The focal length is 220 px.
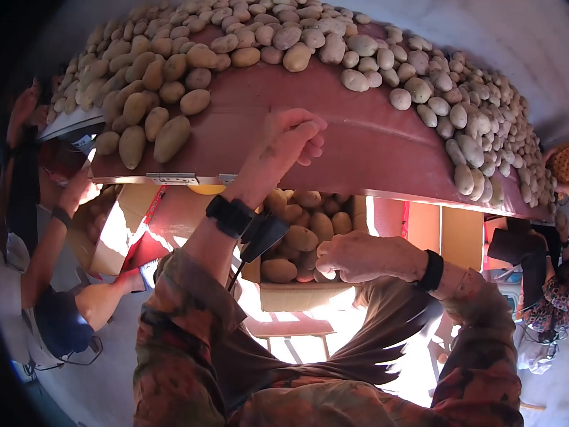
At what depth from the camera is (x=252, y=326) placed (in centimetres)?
66.8

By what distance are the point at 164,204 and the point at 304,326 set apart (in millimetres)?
660

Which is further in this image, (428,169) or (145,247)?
(145,247)

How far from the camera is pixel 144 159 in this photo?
335 millimetres

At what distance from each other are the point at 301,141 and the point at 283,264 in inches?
12.74

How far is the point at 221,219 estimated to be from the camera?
0.215m

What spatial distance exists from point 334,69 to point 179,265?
1.739 ft

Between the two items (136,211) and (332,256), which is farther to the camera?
(136,211)

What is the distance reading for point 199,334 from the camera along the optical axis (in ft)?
0.668

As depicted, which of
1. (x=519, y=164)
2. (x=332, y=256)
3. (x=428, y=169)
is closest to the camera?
(x=332, y=256)

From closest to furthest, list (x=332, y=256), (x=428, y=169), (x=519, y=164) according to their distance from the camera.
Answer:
(x=332, y=256) < (x=428, y=169) < (x=519, y=164)

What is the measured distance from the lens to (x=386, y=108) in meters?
0.441

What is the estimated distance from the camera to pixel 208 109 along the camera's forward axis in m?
0.397

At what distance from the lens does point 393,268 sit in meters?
0.248

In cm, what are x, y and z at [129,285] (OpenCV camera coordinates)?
(-52.0, 22.2, 55.5)

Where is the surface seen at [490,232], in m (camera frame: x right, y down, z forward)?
(0.968, 0.084, 0.688)

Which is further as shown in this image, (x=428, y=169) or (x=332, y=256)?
(x=428, y=169)

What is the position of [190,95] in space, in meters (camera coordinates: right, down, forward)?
(-0.186, -0.222, 0.345)

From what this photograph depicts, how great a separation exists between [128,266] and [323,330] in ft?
2.354

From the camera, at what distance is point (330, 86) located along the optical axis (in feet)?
1.446

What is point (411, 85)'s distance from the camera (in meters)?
0.419

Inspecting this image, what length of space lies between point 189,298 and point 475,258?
3.024 ft

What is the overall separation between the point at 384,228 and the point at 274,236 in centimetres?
65.5
